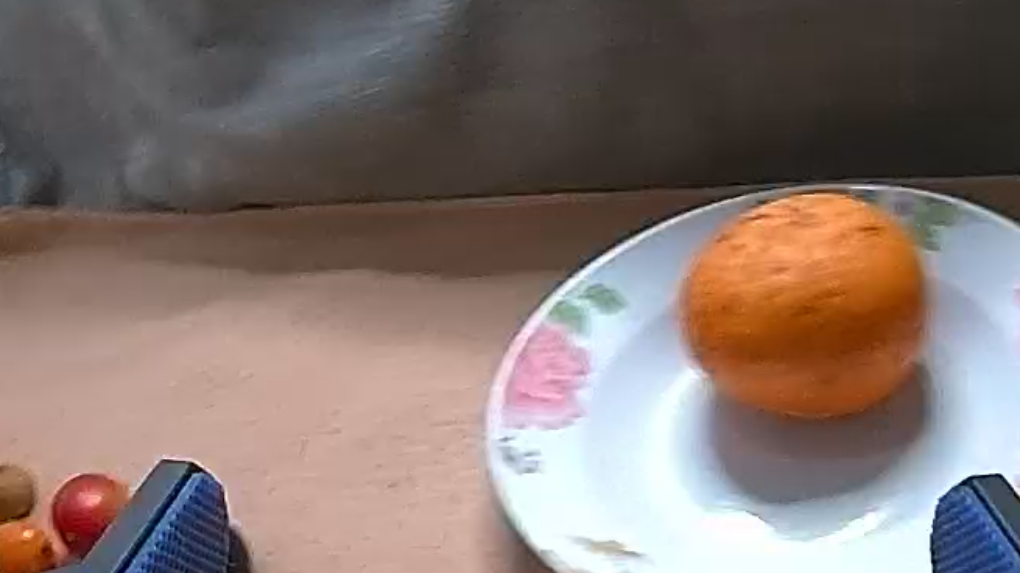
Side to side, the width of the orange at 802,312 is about 68 millimeters.
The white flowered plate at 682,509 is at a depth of 262 millimeters.
